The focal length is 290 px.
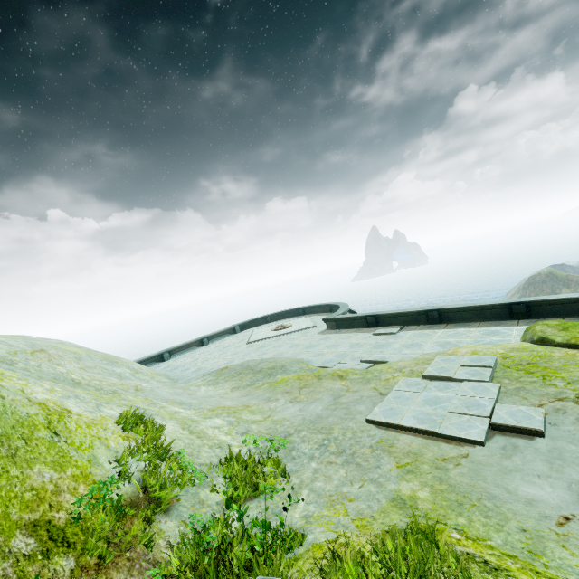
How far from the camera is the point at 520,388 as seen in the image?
22.4 ft

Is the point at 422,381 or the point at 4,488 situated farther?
the point at 422,381

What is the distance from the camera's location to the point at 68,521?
3758 millimetres

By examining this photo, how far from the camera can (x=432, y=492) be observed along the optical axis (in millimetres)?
4504

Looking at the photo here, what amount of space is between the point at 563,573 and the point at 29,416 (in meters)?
7.14

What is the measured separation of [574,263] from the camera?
5319 cm

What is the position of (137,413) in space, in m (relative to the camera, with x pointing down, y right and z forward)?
(2.53, -3.08, 5.89)

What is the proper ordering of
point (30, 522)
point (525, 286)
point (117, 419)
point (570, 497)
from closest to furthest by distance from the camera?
point (30, 522)
point (570, 497)
point (117, 419)
point (525, 286)

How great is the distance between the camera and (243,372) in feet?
45.3

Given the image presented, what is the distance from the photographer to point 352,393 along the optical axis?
867 centimetres

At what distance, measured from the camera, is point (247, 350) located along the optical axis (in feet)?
67.1

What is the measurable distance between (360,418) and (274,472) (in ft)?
8.39

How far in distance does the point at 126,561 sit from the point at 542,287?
2109 inches

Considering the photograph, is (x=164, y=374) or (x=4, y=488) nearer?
(x=4, y=488)

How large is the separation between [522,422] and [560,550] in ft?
8.28

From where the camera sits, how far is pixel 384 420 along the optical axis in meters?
6.64

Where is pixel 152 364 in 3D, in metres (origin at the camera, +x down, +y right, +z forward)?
(5.94, -10.91, 23.05)

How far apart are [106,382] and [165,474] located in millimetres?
5032

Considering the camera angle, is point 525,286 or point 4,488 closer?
point 4,488

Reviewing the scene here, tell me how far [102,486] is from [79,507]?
0.40m

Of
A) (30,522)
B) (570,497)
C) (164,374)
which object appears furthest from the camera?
(164,374)

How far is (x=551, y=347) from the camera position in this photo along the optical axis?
27.9 ft

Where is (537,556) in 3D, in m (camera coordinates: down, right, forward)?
(3.07, 2.85, 3.33)
